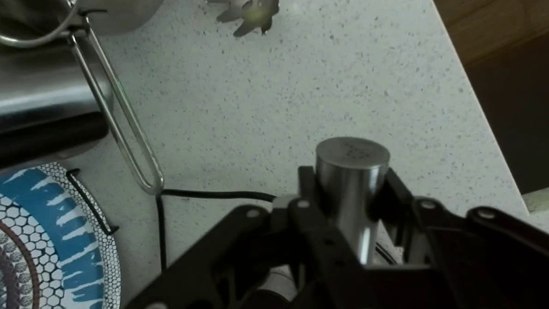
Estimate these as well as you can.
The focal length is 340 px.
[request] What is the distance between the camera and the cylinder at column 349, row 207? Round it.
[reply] 15 cm
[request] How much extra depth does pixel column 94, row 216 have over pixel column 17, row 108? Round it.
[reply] 16 cm
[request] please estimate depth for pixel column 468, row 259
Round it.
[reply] 9 cm
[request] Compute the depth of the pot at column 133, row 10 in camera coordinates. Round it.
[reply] 29 cm
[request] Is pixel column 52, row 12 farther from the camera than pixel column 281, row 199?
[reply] yes
